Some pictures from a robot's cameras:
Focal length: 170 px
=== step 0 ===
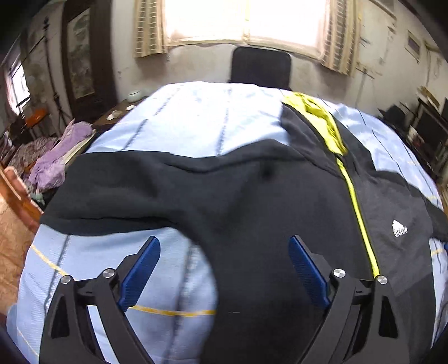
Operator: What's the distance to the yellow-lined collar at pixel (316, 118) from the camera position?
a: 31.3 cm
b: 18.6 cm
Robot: a: 31.3 cm
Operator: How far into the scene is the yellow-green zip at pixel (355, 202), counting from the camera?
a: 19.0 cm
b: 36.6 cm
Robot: a: 19.0 cm
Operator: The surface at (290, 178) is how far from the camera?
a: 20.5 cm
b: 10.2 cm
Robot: a: 20.5 cm
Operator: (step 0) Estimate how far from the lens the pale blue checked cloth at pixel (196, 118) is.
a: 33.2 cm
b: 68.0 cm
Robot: a: 33.2 cm
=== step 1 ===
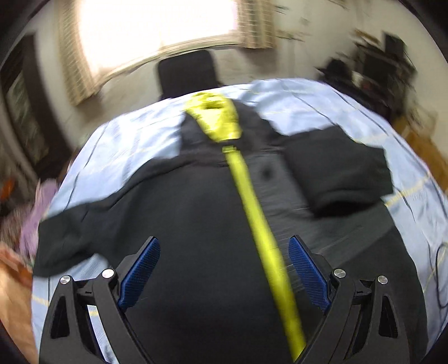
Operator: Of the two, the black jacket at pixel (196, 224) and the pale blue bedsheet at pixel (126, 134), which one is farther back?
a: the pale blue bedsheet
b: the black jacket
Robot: a: the pale blue bedsheet
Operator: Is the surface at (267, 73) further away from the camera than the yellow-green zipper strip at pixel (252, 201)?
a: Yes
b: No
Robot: a: Yes
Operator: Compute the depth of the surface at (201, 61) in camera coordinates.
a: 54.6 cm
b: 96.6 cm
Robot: b: 96.6 cm
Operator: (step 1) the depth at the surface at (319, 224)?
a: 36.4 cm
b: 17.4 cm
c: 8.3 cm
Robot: b: 17.4 cm
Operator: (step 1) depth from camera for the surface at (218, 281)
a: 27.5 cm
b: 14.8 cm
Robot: b: 14.8 cm
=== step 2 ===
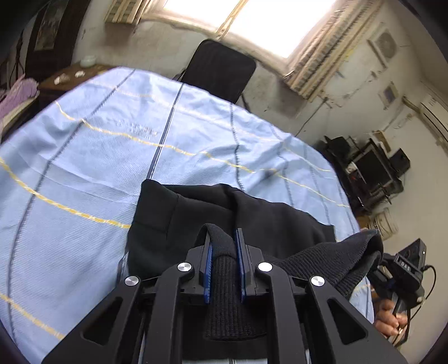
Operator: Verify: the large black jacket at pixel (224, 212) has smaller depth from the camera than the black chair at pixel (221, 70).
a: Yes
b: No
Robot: a: Yes
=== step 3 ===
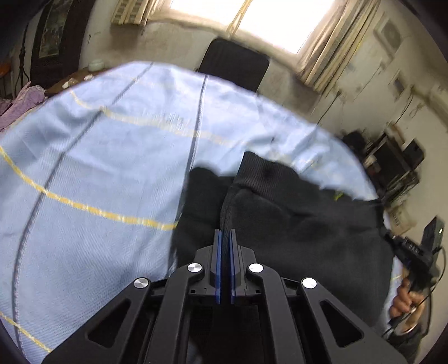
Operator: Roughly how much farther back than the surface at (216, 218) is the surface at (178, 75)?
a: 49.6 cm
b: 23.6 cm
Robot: b: 23.6 cm
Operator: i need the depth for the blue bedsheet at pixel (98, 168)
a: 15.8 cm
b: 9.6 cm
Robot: a: 15.8 cm
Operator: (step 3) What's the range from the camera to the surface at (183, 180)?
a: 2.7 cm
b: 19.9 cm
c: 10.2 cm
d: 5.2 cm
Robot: b: 19.9 cm
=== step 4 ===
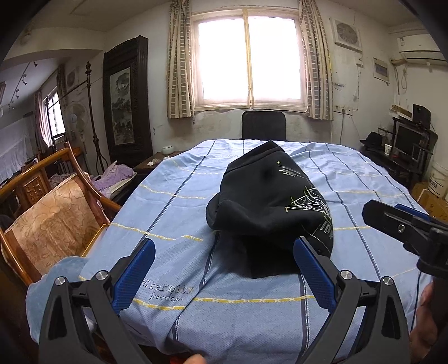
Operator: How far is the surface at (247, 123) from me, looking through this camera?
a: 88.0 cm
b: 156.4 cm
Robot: b: 156.4 cm
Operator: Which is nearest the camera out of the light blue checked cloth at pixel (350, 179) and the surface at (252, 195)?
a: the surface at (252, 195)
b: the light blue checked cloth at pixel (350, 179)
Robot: a: the surface at (252, 195)
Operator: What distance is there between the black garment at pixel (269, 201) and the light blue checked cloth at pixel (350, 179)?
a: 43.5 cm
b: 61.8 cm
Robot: a: 43.5 cm
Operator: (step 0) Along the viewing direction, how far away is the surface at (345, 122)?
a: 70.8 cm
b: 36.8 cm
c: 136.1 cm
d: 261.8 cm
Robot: b: 36.8 cm
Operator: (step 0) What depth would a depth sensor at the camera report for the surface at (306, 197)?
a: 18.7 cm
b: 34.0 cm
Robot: a: 18.7 cm
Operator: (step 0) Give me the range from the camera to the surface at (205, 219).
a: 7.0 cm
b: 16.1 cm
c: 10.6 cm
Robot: b: 16.1 cm
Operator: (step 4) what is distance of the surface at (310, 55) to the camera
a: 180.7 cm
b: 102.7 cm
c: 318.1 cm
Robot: b: 102.7 cm
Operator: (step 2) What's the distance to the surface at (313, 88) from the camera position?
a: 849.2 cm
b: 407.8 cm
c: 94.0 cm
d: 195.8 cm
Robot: c: 94.0 cm
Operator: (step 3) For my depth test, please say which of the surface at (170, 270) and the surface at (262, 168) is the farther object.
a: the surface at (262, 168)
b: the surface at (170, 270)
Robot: a: the surface at (262, 168)
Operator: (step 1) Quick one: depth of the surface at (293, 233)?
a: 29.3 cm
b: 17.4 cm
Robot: b: 17.4 cm
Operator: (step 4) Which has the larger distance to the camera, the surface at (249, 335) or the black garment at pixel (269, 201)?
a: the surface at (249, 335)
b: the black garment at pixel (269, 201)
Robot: b: the black garment at pixel (269, 201)
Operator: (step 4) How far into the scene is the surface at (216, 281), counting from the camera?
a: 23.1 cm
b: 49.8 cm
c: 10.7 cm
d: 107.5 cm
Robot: a: 23.1 cm
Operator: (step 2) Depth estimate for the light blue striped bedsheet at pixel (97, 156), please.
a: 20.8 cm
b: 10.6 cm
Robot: a: 20.8 cm
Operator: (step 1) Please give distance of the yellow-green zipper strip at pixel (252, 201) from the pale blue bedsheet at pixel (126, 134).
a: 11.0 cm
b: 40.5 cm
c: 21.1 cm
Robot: b: 40.5 cm
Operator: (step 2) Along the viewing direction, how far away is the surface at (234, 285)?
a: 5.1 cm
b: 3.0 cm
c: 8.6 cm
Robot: c: 8.6 cm
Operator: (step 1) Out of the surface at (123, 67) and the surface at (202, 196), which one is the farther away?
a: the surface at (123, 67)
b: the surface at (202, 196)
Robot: a: the surface at (123, 67)
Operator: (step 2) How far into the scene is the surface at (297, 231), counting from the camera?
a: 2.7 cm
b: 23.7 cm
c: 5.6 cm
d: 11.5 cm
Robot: b: 23.7 cm
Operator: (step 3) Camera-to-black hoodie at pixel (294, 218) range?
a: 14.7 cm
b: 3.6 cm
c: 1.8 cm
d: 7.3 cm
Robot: a: 14.7 cm
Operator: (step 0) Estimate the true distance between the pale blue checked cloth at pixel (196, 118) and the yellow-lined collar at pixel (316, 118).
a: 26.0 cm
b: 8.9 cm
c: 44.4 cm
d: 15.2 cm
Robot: a: 26.0 cm
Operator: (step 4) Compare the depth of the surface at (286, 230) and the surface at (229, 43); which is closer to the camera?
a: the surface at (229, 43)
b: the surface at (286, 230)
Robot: b: the surface at (286, 230)
